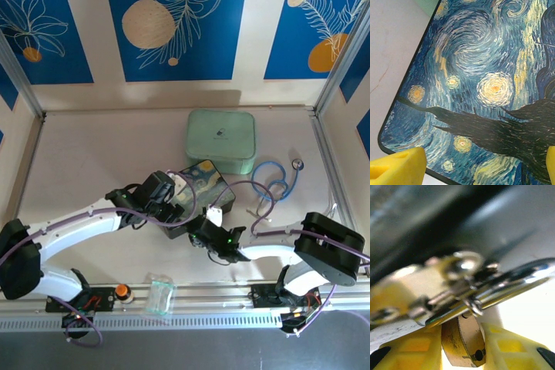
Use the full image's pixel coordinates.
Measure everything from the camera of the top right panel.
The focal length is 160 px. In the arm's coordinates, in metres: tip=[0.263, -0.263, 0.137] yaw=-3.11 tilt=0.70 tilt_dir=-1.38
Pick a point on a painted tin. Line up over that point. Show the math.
Painted tin: pixel (487, 72)
Where the gripper would land: (492, 149)
Gap right in the image ≈ -0.002 m
Gap up in the image ≈ 0.066 m
Image right, in the arm's axes = (cos(yaw), sin(yaw)) = (cos(-3.11), sin(-3.11)) = (-1.000, -0.032)
Image up, in the arm's axes = (-sin(yaw), cos(yaw)) = (0.032, -1.000)
Move = gap right × image right + gap up × image up = -0.002 × (-1.000, -0.032) + 0.066 × (0.032, -1.000) = (0.004, -0.066) m
New position = tip + move = (0.263, -0.263) + (0.004, -0.066) = (0.267, -0.329) m
Distance to move = √(0.004² + (-0.066)²) = 0.066 m
Lined up already (within 0.02 m)? 0.066 ≥ 0.02, so no
